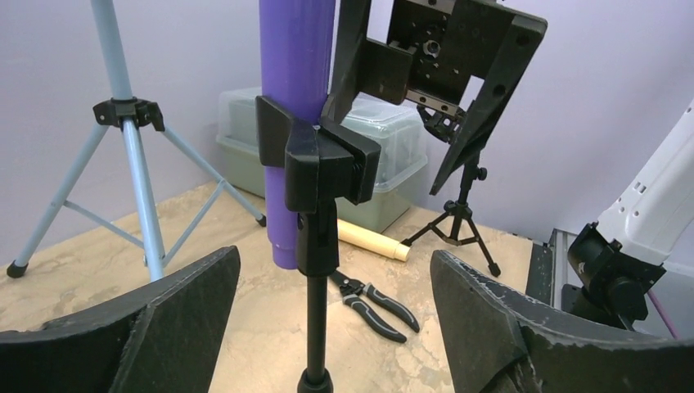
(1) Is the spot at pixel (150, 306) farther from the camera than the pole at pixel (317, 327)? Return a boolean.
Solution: False
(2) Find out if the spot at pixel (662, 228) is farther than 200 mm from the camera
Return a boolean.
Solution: True
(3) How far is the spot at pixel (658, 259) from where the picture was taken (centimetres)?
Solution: 38.2 cm
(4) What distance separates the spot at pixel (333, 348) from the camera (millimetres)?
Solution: 433 mm
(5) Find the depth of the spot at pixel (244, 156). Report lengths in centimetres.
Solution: 73.9 cm
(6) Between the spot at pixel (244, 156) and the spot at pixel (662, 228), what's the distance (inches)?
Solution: 26.6 in
